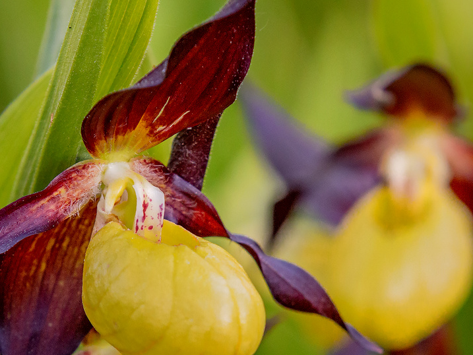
Query: Length of the twisted lateral petal at (270, 266) (longest side)?
Result: 4.8 cm
Query: Please tell me the depth of the twisted lateral petal at (270, 266) as seen from the camera.
Result: 19.7 cm
